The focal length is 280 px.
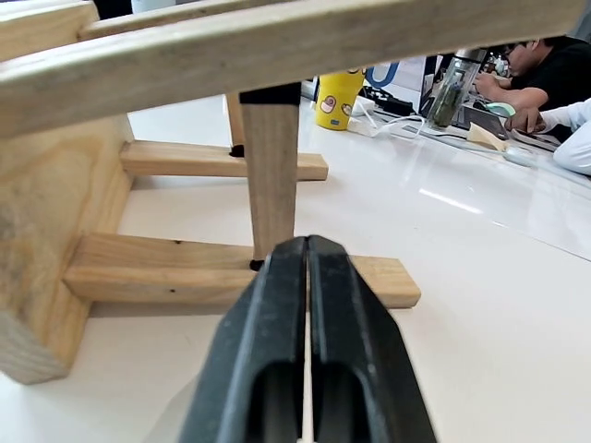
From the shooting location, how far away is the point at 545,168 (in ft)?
1.981

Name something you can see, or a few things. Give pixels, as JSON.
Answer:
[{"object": "short crossbar", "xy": [270, 176]}]

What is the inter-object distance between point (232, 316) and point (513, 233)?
1.301 feet

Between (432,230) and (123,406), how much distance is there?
0.306m

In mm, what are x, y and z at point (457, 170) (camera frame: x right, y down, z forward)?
(276, -113, 496)

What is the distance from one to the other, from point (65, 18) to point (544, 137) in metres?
1.170

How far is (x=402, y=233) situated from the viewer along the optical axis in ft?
0.974

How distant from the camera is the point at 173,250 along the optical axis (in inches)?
6.72

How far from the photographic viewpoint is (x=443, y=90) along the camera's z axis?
2.160ft

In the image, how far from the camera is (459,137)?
0.667 m

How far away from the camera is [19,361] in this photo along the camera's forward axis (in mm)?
121

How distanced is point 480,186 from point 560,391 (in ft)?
1.138

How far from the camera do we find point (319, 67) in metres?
0.072

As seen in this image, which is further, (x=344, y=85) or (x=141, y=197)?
(x=344, y=85)

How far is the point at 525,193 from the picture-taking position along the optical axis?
468 mm

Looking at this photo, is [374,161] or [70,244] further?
[374,161]

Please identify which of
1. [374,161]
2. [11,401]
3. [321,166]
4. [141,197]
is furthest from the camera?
[374,161]

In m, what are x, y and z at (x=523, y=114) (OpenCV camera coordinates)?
(0.677, -0.364, 0.853)
